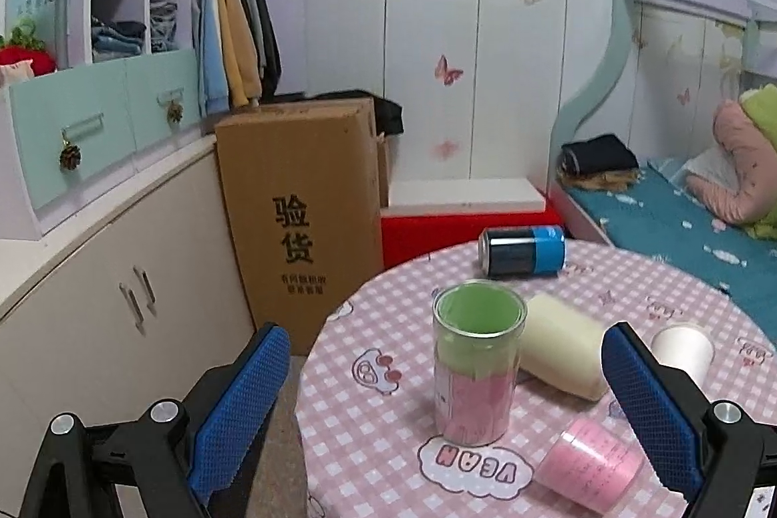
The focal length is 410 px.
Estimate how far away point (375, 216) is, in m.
1.35
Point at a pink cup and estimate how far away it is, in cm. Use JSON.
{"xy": [588, 463], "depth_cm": 23.9}
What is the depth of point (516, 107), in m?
1.81
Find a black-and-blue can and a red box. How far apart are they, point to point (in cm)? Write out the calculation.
Black-and-blue can: pixel (522, 249), depth ≈ 54.4 cm
Red box: pixel (445, 229), depth ≈ 157.4 cm
Offset across the image ≈ 10.7 cm
Depth offset = 157.4 - 54.4 = 103.0 cm
Total distance = √(offset across the image² + depth offset²) = √(10.7² + 103.0²) = 103.6 cm
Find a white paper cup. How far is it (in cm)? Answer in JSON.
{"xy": [685, 353], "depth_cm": 32.3}
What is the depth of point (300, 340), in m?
1.31
